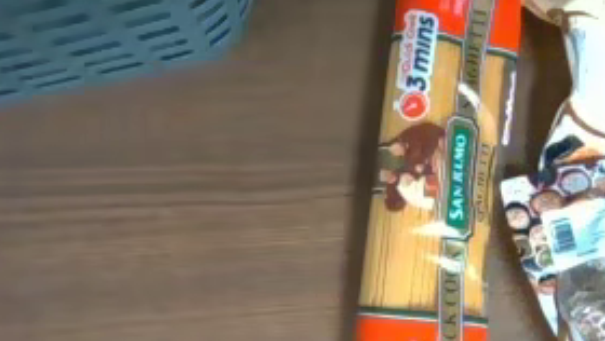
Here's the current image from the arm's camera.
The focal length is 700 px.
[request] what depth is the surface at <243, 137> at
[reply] 492 mm.
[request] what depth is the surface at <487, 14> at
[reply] 457 mm.
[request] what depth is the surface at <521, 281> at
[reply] 458 mm.
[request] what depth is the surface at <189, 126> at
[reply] 496 mm.
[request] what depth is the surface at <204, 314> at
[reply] 472 mm.
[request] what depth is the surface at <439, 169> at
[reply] 438 mm.
